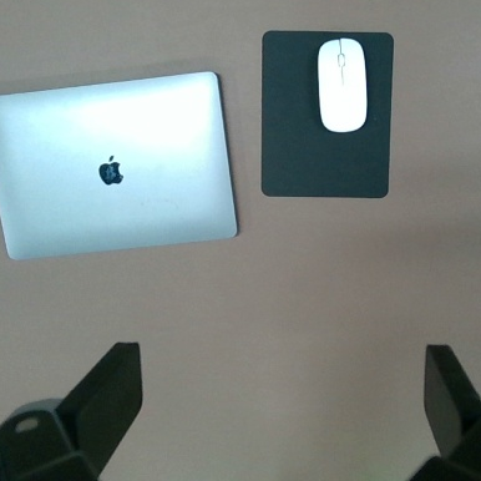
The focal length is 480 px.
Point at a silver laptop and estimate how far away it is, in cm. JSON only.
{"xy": [111, 166], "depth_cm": 61.4}
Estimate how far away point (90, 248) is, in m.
0.63
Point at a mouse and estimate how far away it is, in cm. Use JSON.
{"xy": [340, 56], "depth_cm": 58.8}
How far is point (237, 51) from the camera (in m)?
0.61
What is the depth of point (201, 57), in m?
0.61
